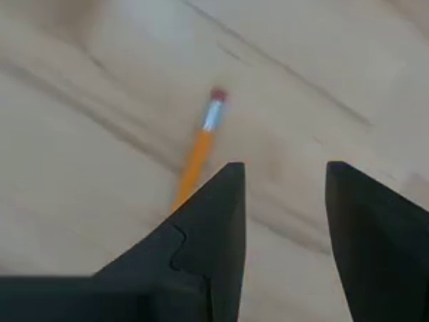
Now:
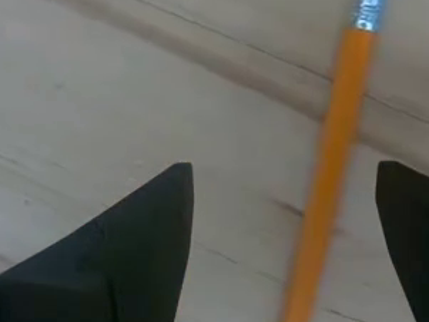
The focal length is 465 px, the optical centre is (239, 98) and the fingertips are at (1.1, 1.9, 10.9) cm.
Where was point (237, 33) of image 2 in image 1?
[138, 120]
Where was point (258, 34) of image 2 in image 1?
[150, 123]
